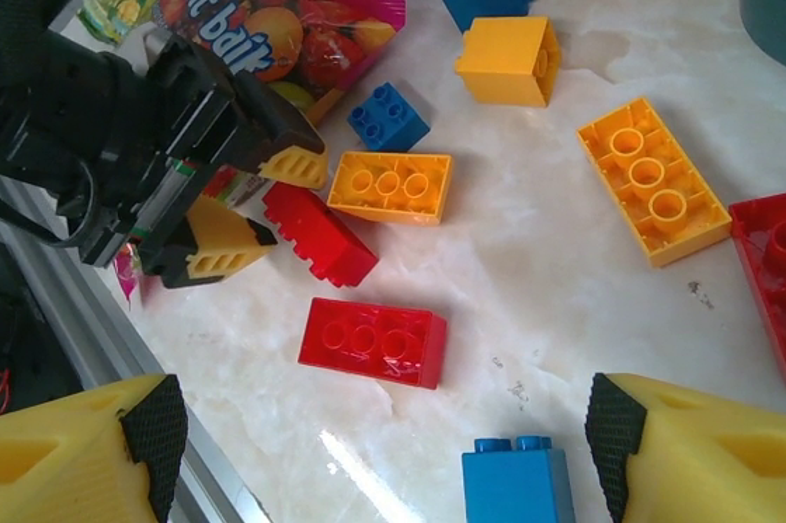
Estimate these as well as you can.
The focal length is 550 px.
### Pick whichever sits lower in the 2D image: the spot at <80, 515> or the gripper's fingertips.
the spot at <80, 515>

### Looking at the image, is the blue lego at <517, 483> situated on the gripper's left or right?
right

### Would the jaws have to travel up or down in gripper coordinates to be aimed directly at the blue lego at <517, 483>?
down

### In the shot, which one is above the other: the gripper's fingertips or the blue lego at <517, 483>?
the gripper's fingertips

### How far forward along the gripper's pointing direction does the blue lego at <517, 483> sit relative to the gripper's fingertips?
58 mm

